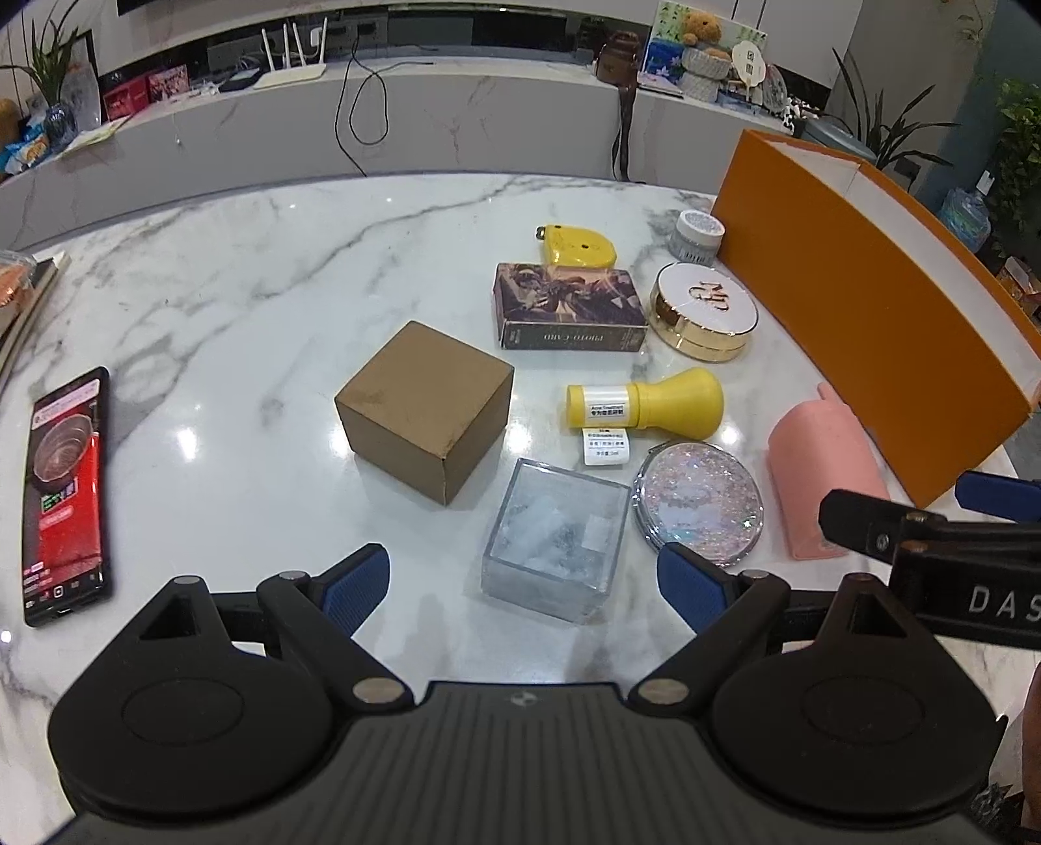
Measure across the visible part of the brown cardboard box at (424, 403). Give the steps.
Actual size: about 6.9 cm
Edge pixels: (385, 470), (461, 343)
Size in pixels = sqrt((461 - 385)^2 + (470 - 343)^2) = 148 px
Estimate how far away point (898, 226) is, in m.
0.357
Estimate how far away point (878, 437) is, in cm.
27.8
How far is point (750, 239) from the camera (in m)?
0.340
